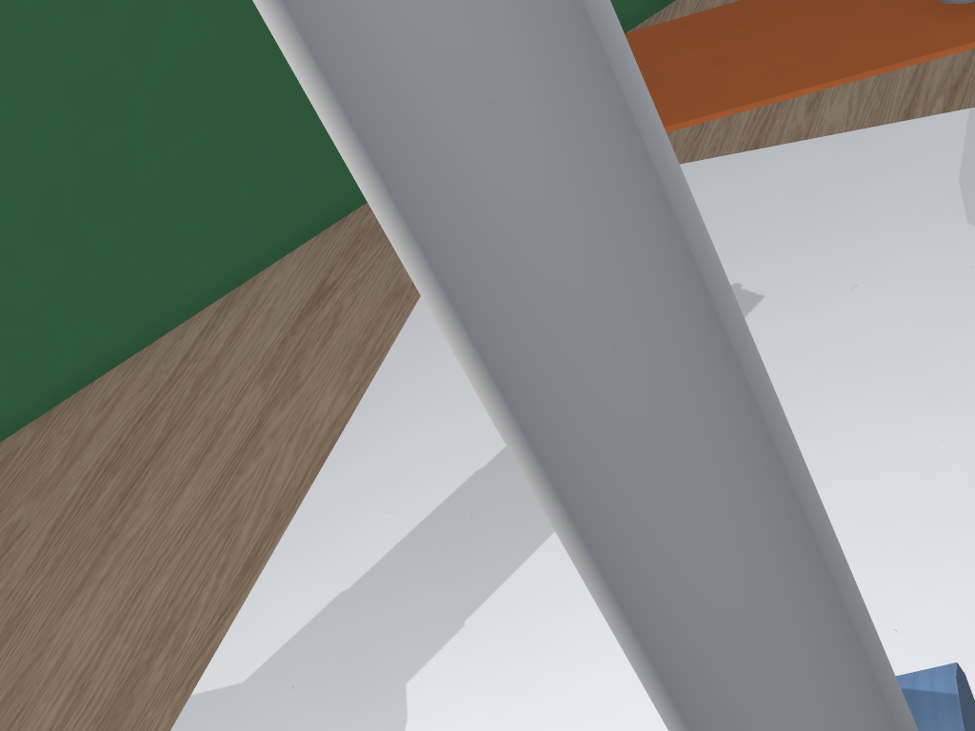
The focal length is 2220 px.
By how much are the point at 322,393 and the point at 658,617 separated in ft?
9.205

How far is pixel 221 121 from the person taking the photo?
3.588m

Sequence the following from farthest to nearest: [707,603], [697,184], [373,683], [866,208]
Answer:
1. [697,184]
2. [866,208]
3. [373,683]
4. [707,603]

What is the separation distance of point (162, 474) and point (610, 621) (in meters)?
2.785

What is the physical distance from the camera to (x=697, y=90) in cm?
176.2

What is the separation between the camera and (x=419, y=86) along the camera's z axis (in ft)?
1.108

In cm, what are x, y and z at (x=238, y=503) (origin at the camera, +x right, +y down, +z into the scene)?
(-34.1, 19.0, 303.9)

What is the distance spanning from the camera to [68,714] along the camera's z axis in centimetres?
273.9

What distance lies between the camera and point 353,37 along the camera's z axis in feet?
1.089

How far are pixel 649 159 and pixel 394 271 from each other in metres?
3.138

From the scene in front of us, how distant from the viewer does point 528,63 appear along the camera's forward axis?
0.341 meters

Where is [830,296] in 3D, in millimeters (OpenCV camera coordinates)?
(181, -36, 1169)

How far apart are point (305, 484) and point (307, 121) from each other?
873 mm

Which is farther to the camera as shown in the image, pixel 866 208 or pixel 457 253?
pixel 866 208

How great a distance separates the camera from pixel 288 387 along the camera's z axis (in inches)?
129.41

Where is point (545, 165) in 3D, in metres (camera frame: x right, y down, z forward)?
(0.009, -0.032, 0.353)

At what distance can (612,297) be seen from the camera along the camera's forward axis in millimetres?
375

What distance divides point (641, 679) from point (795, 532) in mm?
56

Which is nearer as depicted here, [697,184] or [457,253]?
[457,253]

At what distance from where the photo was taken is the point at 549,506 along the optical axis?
16.79 inches

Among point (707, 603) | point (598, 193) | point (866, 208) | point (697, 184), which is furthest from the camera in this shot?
point (697, 184)

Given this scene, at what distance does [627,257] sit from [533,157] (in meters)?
0.031

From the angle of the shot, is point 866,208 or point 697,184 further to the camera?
point 697,184
